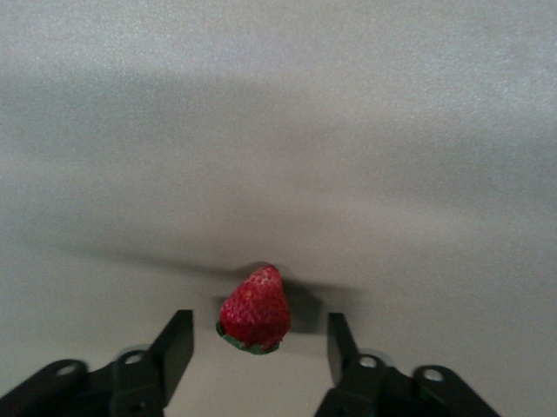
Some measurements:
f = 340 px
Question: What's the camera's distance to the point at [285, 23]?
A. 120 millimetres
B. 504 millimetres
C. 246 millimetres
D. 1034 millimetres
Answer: A

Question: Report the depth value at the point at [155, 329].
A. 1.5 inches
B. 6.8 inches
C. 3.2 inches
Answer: B

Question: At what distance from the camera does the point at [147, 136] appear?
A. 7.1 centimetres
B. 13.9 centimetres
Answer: B

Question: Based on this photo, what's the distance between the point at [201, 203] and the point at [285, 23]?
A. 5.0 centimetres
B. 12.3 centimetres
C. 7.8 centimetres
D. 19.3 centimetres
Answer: C

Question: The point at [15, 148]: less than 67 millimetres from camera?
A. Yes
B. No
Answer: B

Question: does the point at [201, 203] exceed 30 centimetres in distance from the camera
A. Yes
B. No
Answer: B

